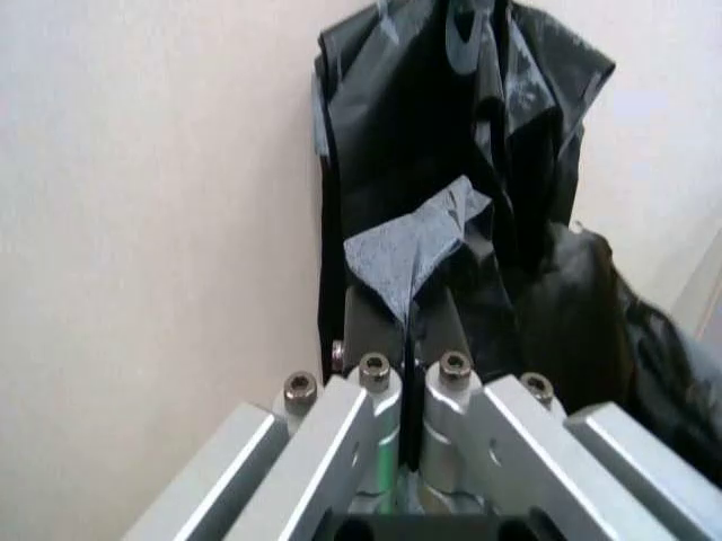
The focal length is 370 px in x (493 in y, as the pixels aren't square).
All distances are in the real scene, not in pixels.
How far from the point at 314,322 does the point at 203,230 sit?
147 mm

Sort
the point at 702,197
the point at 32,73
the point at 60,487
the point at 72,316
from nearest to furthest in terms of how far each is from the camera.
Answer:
the point at 32,73 < the point at 72,316 < the point at 60,487 < the point at 702,197

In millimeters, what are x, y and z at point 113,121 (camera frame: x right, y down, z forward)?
(-214, -99, 313)

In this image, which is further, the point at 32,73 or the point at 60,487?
the point at 60,487

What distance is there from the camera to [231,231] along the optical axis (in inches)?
14.69

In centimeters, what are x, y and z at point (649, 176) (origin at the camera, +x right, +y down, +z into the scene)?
(39.5, -10.0, 50.0)

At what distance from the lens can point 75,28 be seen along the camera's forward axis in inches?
11.22

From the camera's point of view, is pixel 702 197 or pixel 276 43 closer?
pixel 276 43

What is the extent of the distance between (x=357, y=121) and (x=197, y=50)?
0.487ft

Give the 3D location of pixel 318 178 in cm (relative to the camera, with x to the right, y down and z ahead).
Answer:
(-4.4, -7.4, 38.0)

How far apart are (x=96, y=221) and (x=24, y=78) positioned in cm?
9.6

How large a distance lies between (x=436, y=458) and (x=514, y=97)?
0.252m

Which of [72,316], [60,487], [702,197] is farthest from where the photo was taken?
[702,197]

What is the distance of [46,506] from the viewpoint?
418 millimetres

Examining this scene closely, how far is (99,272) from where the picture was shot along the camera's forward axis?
0.351 meters

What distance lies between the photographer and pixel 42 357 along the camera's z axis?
0.362 meters

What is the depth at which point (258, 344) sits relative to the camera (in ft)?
1.394

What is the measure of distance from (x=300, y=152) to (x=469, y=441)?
1.050 feet

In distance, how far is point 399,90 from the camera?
1.004ft

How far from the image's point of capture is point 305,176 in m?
0.375

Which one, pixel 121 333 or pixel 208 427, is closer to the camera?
pixel 121 333

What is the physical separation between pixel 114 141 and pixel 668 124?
0.643 m

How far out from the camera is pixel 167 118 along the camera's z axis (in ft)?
1.062
